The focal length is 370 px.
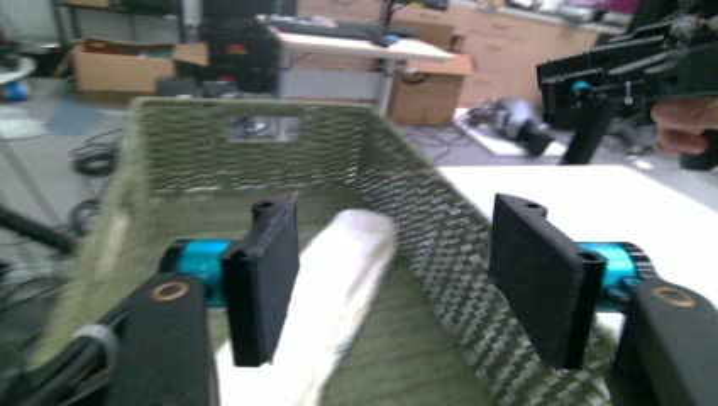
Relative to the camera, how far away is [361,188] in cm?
49.0

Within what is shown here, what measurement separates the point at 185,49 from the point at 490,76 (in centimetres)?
230.5

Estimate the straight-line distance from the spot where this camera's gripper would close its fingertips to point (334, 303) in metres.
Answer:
0.206

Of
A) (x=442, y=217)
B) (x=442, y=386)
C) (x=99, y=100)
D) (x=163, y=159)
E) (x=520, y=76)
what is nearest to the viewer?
(x=442, y=386)

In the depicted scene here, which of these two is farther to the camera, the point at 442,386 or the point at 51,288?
the point at 51,288

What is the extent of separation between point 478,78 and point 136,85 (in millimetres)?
2463

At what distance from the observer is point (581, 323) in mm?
71

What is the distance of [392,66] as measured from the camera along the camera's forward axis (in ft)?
6.590

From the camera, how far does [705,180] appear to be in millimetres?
2711

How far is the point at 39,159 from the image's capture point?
1.632 m

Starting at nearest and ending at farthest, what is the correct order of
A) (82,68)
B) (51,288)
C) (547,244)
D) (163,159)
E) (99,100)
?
(547,244)
(163,159)
(51,288)
(82,68)
(99,100)

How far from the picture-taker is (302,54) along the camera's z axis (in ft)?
6.641

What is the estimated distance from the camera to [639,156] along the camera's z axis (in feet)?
9.661

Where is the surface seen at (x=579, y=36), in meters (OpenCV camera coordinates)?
(1.860, -1.407, 3.073)

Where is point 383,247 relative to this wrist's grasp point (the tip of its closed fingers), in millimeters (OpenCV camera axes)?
(15, 39, 267)

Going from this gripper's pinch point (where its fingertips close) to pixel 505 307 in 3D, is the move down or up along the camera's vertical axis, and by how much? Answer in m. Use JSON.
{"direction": "down", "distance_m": 0.066}

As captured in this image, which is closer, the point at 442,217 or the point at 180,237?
the point at 442,217

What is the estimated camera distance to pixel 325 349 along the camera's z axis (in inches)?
10.84

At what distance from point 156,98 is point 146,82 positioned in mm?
2179

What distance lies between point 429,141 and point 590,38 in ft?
6.214

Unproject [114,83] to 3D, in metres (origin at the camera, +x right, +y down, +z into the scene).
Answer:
(-1.426, -0.696, 2.123)

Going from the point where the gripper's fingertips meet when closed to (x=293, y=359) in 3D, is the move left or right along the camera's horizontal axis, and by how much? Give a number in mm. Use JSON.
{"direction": "left", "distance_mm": 55}

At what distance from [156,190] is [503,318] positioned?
0.384 metres

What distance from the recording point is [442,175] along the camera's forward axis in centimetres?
31.8

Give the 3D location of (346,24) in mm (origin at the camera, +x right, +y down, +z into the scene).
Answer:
(-64, -887, 1817)

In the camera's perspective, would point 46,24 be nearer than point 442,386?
No

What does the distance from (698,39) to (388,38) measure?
158.2 cm
